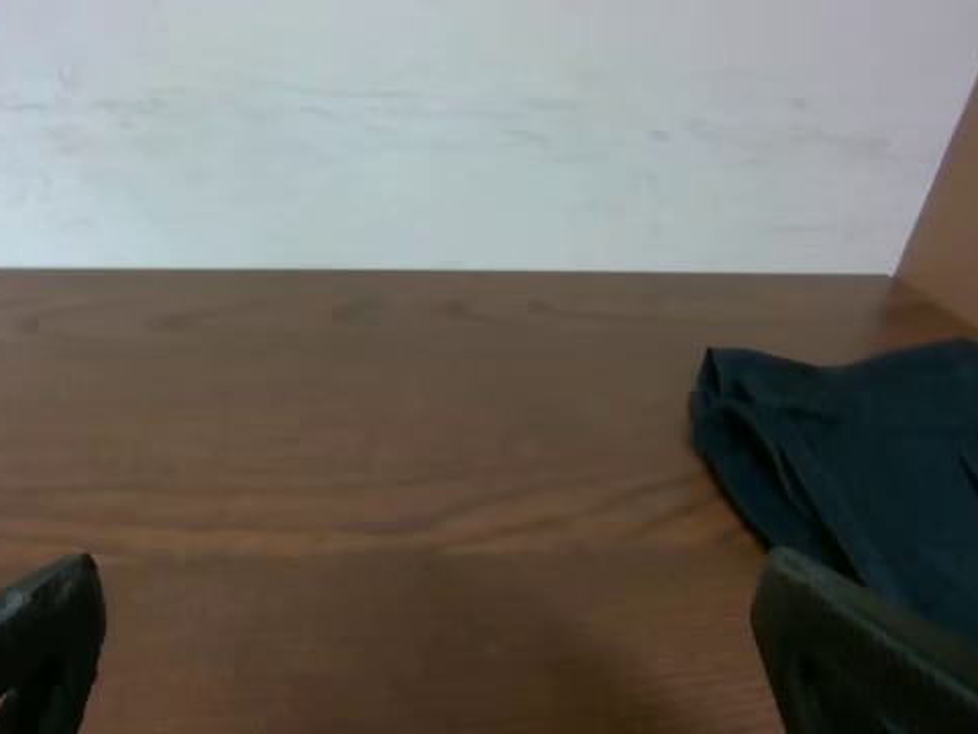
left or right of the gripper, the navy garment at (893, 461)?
right
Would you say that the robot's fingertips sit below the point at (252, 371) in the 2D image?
yes
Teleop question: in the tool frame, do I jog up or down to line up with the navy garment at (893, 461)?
down
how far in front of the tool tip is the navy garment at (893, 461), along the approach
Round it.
23 cm
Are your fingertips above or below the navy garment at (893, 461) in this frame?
below
